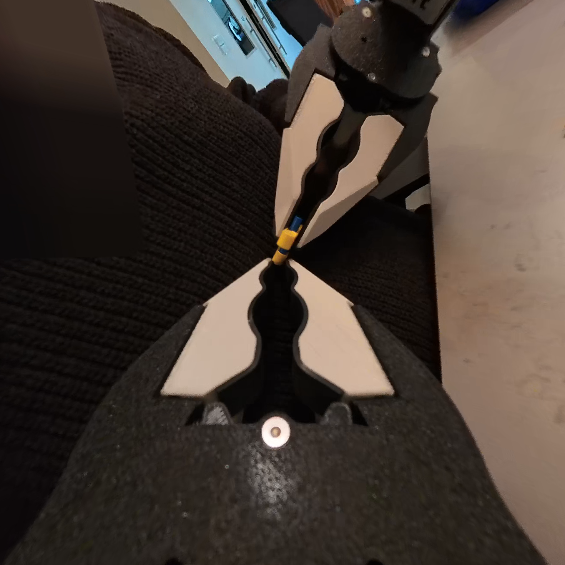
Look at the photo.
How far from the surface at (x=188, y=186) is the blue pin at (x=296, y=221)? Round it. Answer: Roughly 6 centimeters in a straight line.
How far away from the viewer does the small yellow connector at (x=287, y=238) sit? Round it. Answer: Around 13 centimeters.
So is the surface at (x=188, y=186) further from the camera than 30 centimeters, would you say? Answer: nope
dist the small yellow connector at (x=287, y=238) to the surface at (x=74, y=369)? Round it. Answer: My estimate is 11 centimeters.
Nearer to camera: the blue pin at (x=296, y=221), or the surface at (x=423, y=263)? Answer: The blue pin at (x=296, y=221), it seems.
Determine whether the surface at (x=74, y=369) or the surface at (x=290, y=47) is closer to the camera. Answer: The closer one is the surface at (x=74, y=369).
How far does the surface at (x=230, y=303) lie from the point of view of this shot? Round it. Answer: Maybe 10 centimeters.
